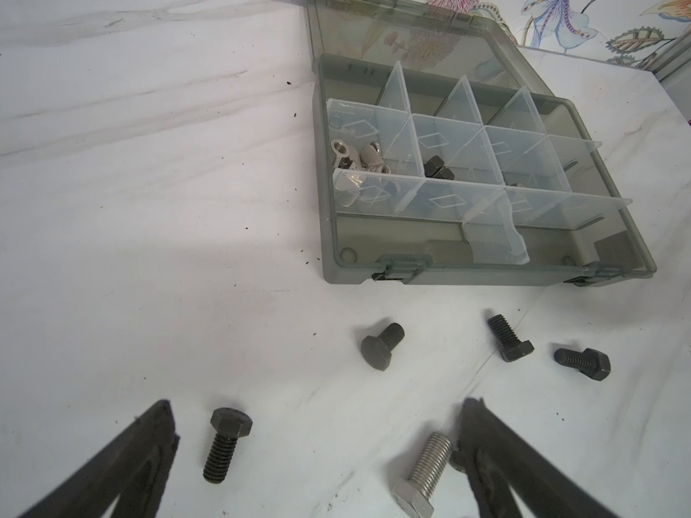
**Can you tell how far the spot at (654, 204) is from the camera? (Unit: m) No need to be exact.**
0.41 m

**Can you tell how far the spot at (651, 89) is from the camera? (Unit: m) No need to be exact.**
0.54 m

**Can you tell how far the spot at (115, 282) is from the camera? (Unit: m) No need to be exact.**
0.19 m

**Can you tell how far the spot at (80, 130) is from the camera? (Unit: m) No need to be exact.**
0.22 m

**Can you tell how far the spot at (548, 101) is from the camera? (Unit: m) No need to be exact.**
0.35 m

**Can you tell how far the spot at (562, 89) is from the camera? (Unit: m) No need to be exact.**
0.46 m

